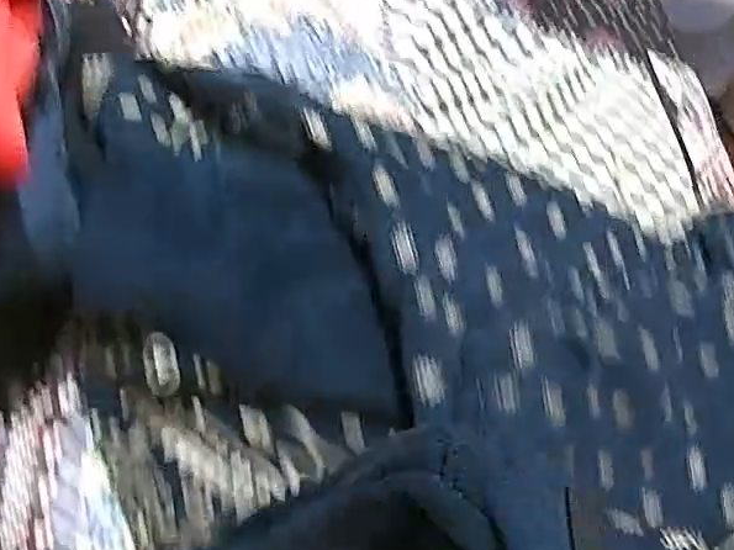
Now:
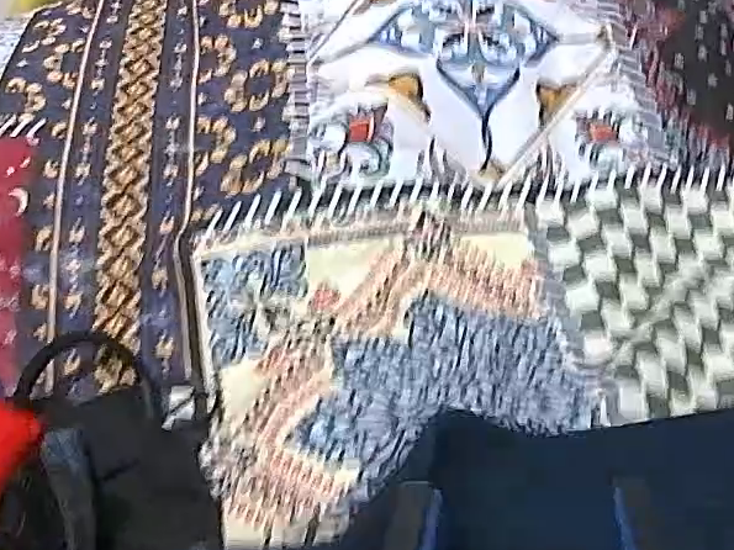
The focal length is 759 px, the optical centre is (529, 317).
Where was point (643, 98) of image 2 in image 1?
out of view
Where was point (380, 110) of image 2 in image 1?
out of view
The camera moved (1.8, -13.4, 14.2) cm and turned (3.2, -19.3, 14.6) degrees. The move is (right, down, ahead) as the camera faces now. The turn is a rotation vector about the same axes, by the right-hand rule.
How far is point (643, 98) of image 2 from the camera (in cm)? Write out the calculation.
Same point in image 1: out of view, so can't triangulate
Depth: about 42.7 cm
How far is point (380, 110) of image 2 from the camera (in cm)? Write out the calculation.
Same point in image 1: out of view, so can't triangulate
Depth: about 36.9 cm
